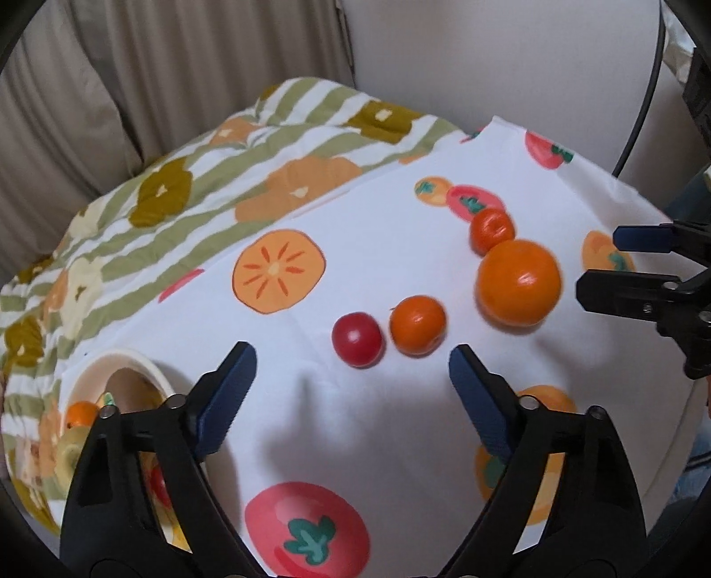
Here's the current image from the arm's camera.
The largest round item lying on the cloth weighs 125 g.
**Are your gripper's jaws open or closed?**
Open

**Tell me how far it is between the red cherry-like fruit at column 357, row 339 and the green-striped flowered quilt at column 177, row 187. Report lengths in centimetres. Format: JSON**
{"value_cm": 72.2}

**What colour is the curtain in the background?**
The curtain is greyish brown.

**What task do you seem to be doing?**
Picking up fruit-like items

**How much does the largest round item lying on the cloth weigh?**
125 g

**What distance is the dark orange mandarin at column 491, row 230 from the camera at (centimetres)? Format: JSON**
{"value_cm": 18.6}

**What's the z-distance of the cream bowl at column 150, row 371 from the camera (centimetres)? Format: JSON**
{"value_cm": 14.2}

**In this picture, how far from the camera is the red cherry-like fruit at column 357, row 339 (centimetres)? Format: JSON**
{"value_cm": 15.6}

